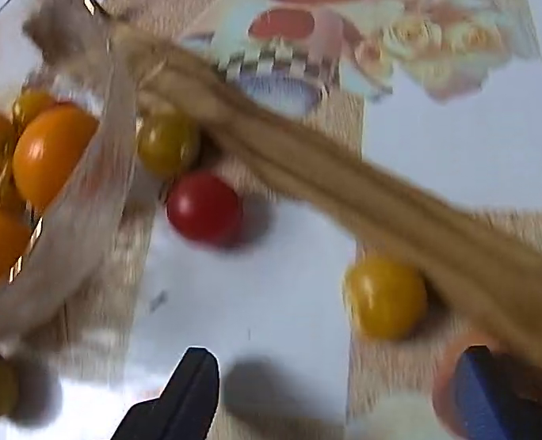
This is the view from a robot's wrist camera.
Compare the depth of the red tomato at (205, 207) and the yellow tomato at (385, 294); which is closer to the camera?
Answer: yellow tomato
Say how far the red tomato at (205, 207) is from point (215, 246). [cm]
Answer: 1.7
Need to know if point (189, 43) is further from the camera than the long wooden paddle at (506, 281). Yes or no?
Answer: yes
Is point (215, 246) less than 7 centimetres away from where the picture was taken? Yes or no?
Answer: no
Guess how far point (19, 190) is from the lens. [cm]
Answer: 14.6
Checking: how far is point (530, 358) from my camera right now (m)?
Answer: 0.109
